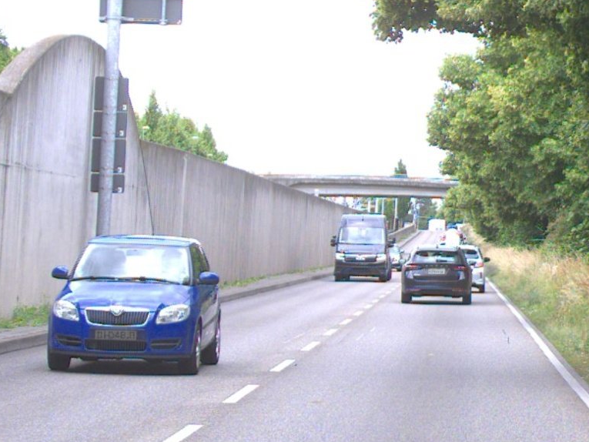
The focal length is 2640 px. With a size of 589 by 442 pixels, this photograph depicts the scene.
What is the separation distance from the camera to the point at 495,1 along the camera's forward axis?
1170 inches

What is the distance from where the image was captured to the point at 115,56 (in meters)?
46.4

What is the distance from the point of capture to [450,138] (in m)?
71.4

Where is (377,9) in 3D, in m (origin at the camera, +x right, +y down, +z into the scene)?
(1.00, -2.51, 31.55)

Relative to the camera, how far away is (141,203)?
153ft

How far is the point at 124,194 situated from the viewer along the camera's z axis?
153 feet

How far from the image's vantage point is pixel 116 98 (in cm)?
4660

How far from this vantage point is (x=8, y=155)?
36.6 metres

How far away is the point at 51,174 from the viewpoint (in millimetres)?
39954

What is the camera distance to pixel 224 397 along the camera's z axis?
26.9 metres

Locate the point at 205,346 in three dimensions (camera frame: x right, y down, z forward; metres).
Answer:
(-0.98, 1.37, 29.04)

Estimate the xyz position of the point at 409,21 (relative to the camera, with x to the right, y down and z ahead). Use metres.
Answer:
(1.34, -2.32, 30.78)
